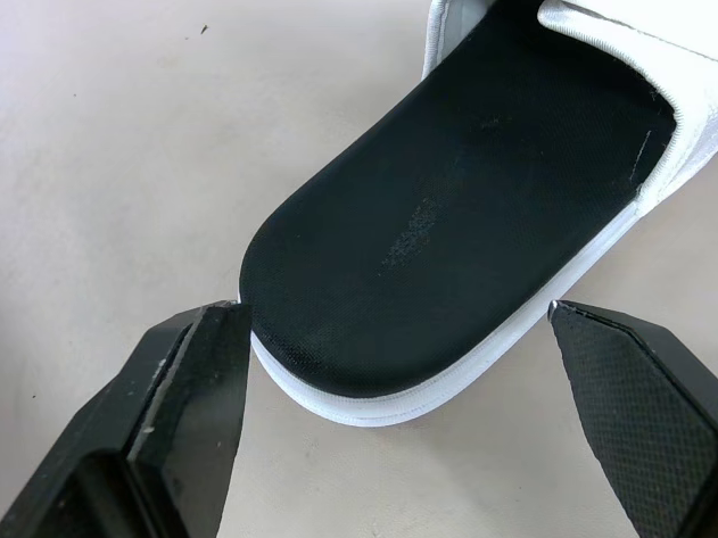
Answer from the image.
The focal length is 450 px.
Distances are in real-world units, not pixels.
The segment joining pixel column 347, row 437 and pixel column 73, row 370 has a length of 4.0 inches.
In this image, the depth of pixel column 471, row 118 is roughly 5.1 inches.
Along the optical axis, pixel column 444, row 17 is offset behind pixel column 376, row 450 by 0.9 inches.
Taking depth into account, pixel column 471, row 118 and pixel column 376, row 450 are 3.9 inches apart.
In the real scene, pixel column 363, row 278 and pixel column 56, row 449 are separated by 3.0 inches, point to point.
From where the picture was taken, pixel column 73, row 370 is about 6.1 inches away.
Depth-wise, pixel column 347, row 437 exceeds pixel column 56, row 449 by 2.6 inches.
